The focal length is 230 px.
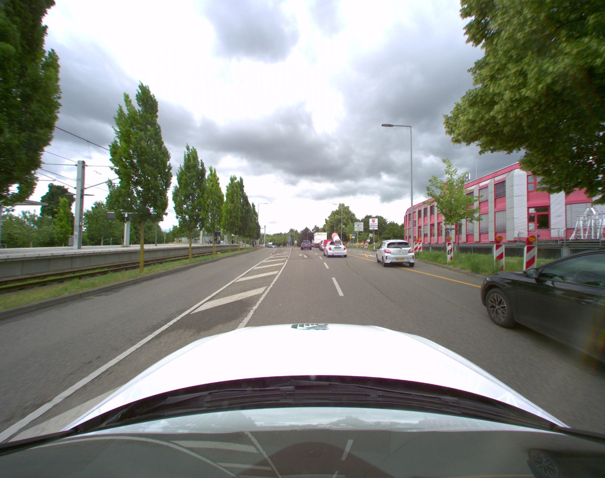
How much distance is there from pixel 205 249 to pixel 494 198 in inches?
1466

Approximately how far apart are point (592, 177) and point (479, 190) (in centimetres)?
2171

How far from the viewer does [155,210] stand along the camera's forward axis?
10.6 meters

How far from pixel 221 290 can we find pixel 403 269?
27.9ft

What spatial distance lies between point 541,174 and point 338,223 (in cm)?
5610

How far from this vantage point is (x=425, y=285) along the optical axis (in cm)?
730

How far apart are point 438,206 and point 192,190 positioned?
16.4m

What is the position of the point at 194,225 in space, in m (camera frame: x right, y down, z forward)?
(-8.23, -0.91, 16.54)

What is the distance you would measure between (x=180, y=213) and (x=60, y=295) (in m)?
11.2

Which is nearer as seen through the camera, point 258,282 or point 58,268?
point 258,282

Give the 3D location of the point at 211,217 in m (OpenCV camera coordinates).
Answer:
(-8.91, -1.82, 21.20)

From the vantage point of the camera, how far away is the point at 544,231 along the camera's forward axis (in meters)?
19.0

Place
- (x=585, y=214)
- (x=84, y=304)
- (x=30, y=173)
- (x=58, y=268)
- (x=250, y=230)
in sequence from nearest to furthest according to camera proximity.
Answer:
(x=84, y=304) → (x=30, y=173) → (x=58, y=268) → (x=585, y=214) → (x=250, y=230)

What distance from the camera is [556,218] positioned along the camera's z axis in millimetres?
18412

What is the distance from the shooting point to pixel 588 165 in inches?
264

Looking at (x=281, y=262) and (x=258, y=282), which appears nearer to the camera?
(x=258, y=282)

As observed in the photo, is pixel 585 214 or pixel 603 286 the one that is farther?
pixel 585 214

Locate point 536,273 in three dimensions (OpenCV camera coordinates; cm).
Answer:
(305, 47, 300)

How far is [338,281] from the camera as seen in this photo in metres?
8.10

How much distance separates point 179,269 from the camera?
11.4m

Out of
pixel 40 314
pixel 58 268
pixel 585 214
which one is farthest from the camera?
pixel 585 214

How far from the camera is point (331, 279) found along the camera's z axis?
8457mm

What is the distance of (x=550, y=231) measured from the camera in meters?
18.7
